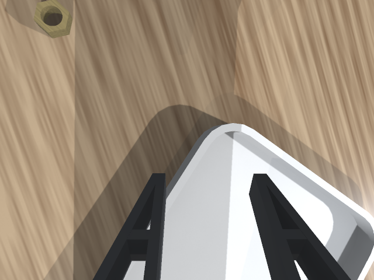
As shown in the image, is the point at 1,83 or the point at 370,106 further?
the point at 370,106

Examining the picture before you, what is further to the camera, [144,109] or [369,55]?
[369,55]

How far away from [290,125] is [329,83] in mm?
44

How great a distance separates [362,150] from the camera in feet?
0.612

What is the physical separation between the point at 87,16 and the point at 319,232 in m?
0.206

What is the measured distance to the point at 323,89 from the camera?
7.05 inches

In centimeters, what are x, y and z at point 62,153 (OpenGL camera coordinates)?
(-7.1, -0.8, -14.4)

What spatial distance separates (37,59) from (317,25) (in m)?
0.183

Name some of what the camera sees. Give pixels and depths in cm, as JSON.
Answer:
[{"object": "nut", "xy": [51, 9], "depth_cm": 13.8}]

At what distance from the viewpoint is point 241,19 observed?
16.6 centimetres

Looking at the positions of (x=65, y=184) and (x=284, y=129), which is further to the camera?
(x=284, y=129)

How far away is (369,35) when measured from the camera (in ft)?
0.613

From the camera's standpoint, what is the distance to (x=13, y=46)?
13.8 cm

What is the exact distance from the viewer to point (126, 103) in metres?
0.151

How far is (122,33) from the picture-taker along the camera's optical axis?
0.150 meters

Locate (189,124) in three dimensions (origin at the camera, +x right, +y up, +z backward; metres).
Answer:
(0.002, 0.010, -0.159)

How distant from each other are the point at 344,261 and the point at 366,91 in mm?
125

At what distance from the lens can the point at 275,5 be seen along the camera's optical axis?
0.171 meters
